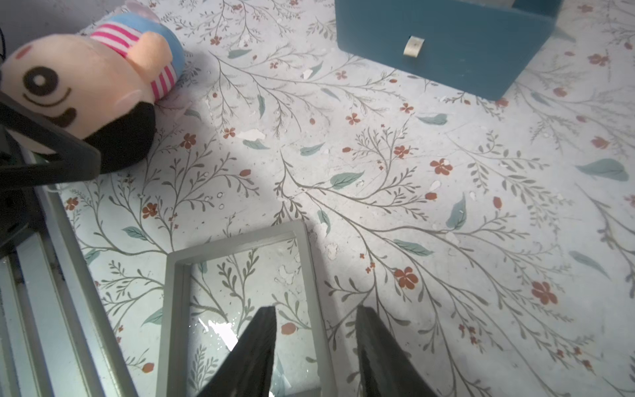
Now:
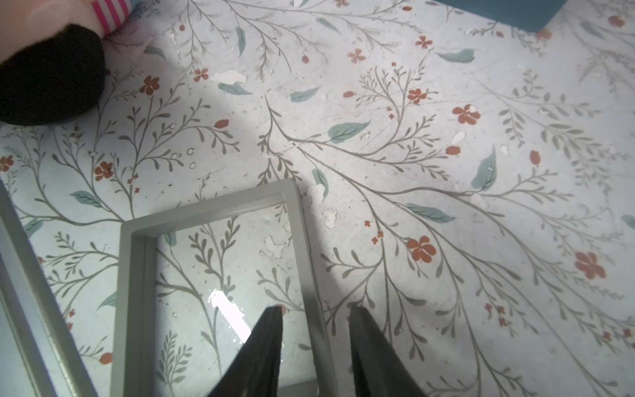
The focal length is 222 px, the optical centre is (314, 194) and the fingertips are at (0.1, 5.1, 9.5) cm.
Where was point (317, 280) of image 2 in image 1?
[321, 303]
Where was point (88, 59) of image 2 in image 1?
[145, 124]
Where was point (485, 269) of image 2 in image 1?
[458, 295]
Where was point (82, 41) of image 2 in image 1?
[145, 112]
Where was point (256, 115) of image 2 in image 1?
[273, 166]
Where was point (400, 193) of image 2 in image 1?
[388, 230]
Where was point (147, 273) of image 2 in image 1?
[184, 295]
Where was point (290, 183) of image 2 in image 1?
[300, 223]
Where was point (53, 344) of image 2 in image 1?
[104, 355]
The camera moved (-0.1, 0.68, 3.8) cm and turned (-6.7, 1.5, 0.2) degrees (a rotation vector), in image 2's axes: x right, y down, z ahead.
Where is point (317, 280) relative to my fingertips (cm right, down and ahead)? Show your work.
In image 1: (321, 303)
Lens distortion: small
Without the rotation = (321, 303) rotated by (6.7, -1.5, -0.2) degrees = (315, 272)
Disparity in y = 272 - 280 = -8 px, too small to triangulate
Depth by eye ≈ 13.5 cm
Right of the camera ≈ 0.1 cm
Down from the camera ≈ 4.9 cm
Offset = (right, down, depth) - fingertips = (0.1, 4.9, 13.5) - (0.1, 5.1, 9.5) = (0.0, -0.2, 4.0) cm
Would closing now pinch that exact spot? no
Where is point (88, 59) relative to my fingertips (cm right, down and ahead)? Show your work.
In image 1: (145, 124)
Lens distortion: small
Without the rotation = (145, 124) rotated by (6.7, -1.5, -0.2) degrees = (127, 93)
Disparity in x = 127 - 88 = 39 px
Pixels from centre = 127 - 314 = -187 px
Depth = (focal length · move right - pixels from centre · move ahead) / disparity = (222 · (-0.1) - (-187) · 3.8) / 39 = (-22.2 - (-710.6)) / 39 = 688.4 / 39 = 17.7 cm
Right of the camera ≈ -18.1 cm
Down from the camera ≈ -10.1 cm
Offset = (right, down, depth) - fingertips = (-18.1, -10.1, 17.7) - (0.1, 5.1, 9.5) = (-18.2, -15.2, 8.2) cm
Would closing now pinch that exact spot? no
